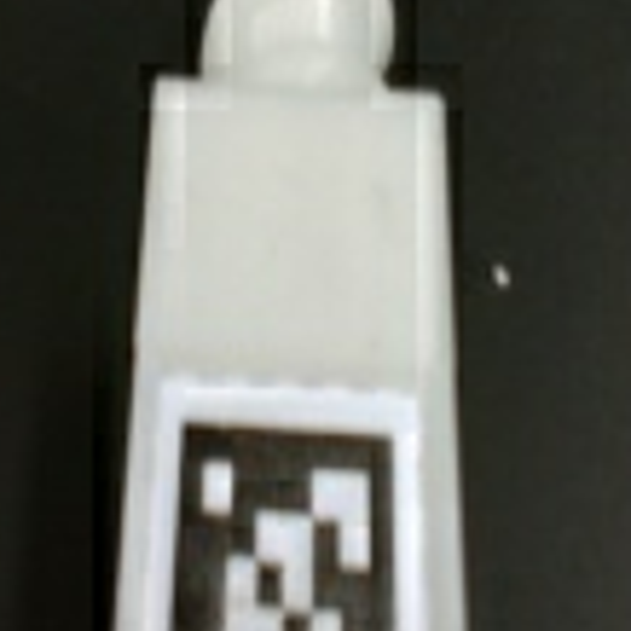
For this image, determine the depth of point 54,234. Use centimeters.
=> roughly 12.6 centimeters
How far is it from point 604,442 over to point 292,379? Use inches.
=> roughly 2.2 inches
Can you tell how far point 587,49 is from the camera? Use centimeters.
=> roughly 14.0 centimeters
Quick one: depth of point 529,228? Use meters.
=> roughly 0.130 meters
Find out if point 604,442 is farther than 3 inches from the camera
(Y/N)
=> Y
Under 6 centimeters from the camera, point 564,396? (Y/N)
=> N
